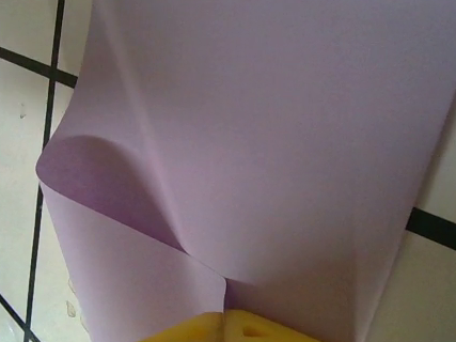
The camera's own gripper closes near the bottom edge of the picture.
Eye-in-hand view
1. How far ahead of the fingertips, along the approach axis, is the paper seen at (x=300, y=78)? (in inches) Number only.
0.4
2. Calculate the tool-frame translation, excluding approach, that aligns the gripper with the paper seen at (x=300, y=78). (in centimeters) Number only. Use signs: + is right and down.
[1.4, -5.4]
